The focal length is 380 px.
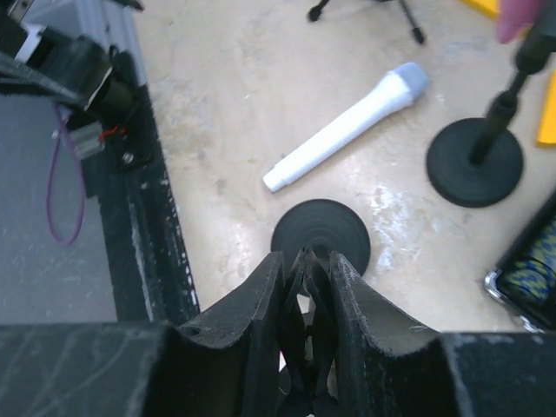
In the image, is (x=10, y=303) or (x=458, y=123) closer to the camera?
(x=458, y=123)

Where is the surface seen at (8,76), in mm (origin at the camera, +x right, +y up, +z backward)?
(-199, 98, -295)

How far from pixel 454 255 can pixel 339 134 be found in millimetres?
197

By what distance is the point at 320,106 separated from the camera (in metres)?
0.508

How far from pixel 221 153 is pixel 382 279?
0.905 ft

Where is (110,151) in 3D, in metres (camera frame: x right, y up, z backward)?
(-0.245, 0.084, -0.577)

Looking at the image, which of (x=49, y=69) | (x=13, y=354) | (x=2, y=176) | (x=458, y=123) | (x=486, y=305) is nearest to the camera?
(x=13, y=354)

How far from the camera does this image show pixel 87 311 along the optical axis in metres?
0.526

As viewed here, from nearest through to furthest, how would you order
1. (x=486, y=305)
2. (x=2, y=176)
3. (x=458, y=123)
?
1. (x=486, y=305)
2. (x=458, y=123)
3. (x=2, y=176)

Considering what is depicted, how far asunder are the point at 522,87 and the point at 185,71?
1.539 feet

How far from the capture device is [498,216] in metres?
0.410

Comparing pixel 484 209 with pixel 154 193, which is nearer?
pixel 484 209

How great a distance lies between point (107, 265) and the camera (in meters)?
0.534

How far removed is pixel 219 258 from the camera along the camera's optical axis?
498 mm

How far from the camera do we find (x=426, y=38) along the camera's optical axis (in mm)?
486

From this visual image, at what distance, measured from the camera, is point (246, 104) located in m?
0.542

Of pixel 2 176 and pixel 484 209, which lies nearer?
pixel 484 209

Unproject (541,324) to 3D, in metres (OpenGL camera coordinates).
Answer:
(0.257, -0.113, -0.342)

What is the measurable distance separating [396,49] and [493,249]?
28.7 cm

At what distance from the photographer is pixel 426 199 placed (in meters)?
0.439

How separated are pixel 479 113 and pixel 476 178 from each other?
91 millimetres

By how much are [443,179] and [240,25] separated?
1.245ft

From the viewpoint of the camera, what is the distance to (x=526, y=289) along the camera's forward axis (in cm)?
34.8
